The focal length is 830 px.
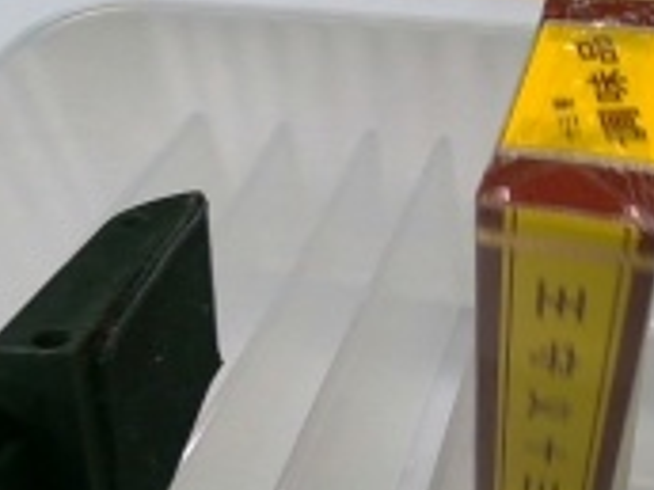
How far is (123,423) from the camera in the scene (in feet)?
0.25

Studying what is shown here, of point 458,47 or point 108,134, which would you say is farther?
point 108,134

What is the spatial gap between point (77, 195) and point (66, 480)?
18.6cm

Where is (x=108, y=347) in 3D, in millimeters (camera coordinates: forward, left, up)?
(73, 18, -9)

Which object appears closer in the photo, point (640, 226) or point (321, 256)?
point (640, 226)

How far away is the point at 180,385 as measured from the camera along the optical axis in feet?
0.29

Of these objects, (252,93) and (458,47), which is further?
(252,93)

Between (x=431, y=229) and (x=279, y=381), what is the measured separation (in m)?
0.06

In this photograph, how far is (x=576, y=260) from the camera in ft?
0.34

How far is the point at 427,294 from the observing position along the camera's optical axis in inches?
9.33

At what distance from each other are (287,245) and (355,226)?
0.067ft

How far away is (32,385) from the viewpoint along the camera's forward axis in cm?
7.0

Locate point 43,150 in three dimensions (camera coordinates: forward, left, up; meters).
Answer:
(0.236, 0.078, 0.027)

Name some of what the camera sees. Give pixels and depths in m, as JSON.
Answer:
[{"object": "red-and-yellow box", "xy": [572, 332], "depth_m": 0.113}]

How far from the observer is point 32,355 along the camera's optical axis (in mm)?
69

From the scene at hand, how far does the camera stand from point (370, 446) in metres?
0.21

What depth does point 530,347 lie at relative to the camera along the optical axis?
118 millimetres

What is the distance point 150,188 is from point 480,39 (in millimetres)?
95
